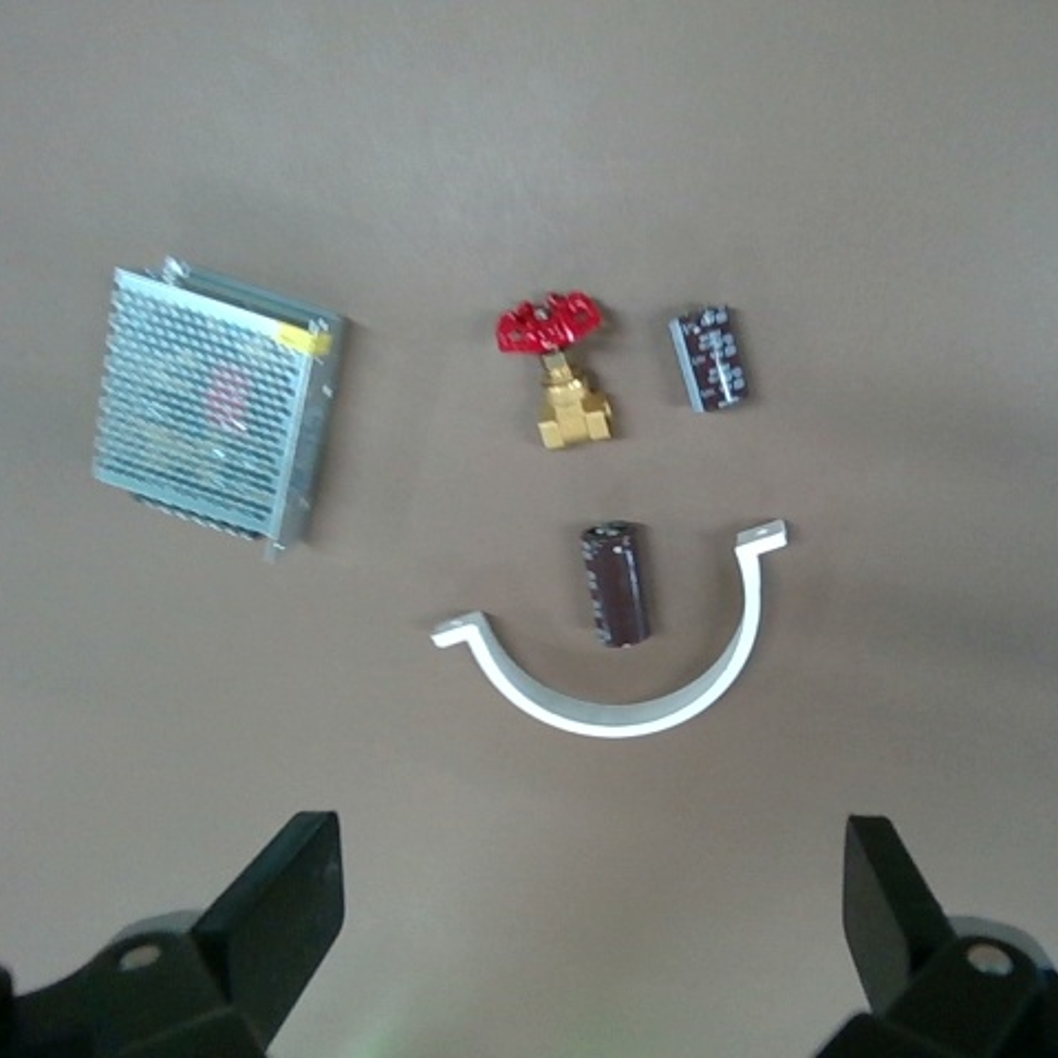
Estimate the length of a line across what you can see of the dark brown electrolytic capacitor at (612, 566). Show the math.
True size ~ 6.7 cm
Edges: (607, 522), (623, 647)
Size in the image = sqrt((623 - 607)**2 + (647 - 522)**2) = 126 px
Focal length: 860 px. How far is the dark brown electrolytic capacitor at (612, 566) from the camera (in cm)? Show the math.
Depth = focal length * true size / size in the image = 860 * 6.7 / 126 = 45.7 cm
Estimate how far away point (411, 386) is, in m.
0.451
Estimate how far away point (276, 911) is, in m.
0.124
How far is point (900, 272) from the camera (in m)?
0.416
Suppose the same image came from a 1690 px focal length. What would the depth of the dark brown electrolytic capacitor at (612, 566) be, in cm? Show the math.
Depth = focal length * true size / size in the image = 1690 * 6.7 / 126 = 89.9 cm
